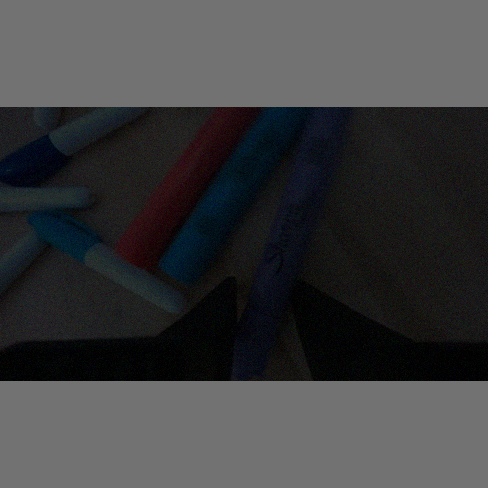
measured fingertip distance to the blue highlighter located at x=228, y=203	42 millimeters
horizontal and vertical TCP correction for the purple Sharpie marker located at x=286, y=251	right 5 millimeters and up 22 millimeters
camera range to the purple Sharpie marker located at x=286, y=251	92 millimeters
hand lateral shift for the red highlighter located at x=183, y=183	left 36 millimeters
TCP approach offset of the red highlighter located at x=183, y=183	8 millimeters
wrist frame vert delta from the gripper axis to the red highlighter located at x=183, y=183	up 45 millimeters
